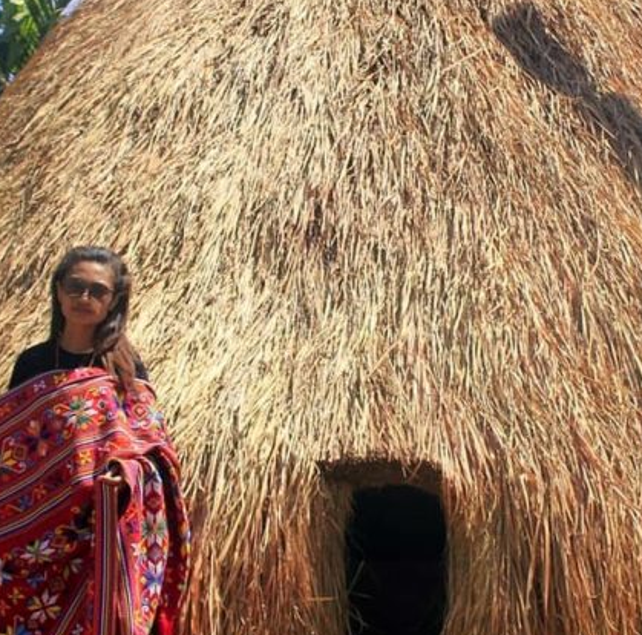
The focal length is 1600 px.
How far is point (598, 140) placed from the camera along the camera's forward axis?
246 inches

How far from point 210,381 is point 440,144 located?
1.42 m

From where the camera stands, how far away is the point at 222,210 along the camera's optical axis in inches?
228

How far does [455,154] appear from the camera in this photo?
235 inches

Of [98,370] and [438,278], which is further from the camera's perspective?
[438,278]

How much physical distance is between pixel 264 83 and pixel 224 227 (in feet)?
2.76

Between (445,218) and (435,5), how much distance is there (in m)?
1.28

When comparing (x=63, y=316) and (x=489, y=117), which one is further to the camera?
(x=489, y=117)

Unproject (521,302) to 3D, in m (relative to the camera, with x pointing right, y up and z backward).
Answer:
(0.69, 0.05, -5.49)

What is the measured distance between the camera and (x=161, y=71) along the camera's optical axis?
650cm

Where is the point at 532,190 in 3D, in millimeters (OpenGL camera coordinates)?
(788, 471, -5909)

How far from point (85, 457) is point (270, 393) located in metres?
0.78

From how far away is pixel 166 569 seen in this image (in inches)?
188

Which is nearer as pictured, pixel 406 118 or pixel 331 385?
pixel 331 385

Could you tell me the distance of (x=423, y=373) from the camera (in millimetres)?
5226

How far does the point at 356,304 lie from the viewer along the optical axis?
5.46m

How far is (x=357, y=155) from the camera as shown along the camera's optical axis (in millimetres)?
5945

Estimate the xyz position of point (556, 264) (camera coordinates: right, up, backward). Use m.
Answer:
(0.84, 0.19, -5.66)

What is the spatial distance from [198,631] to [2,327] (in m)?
1.45

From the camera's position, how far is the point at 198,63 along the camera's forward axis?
21.2 feet

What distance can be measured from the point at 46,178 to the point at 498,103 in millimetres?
1790
